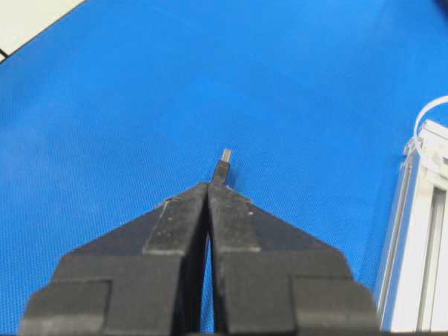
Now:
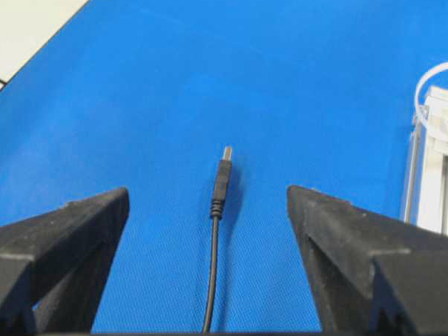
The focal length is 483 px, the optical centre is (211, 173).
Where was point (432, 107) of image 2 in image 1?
[426, 140]
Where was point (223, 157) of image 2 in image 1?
[222, 158]
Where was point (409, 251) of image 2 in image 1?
on the gripper
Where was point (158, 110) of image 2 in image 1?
[159, 104]
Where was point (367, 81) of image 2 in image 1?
[364, 108]
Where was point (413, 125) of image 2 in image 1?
[404, 156]
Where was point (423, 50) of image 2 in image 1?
[418, 87]
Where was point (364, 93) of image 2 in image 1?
[361, 118]
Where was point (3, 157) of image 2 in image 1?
out of view
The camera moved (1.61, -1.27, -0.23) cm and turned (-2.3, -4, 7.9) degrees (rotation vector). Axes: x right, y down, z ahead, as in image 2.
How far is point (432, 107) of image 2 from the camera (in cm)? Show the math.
Same point in image 1: (426, 140)
Lens distortion: small
Without the rotation = (426, 140) rotated by (2.3, 4, -7.9) degrees = (461, 86)
Disparity in x = 461 - 432 = 29 px
Pixels from centre = 461 - 211 = 250 px
Depth = (focal length * move right - pixels from centre * move ahead) / disparity = (483 * 1.61 - 250 * (-0.23)) / 29 = (777.63 - (-57.5)) / 29 = 835.13 / 29 = 28.8 cm
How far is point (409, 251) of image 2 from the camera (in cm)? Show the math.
Same point in image 1: it moves with the camera, so can't triangulate
Depth ≈ 9.5 cm
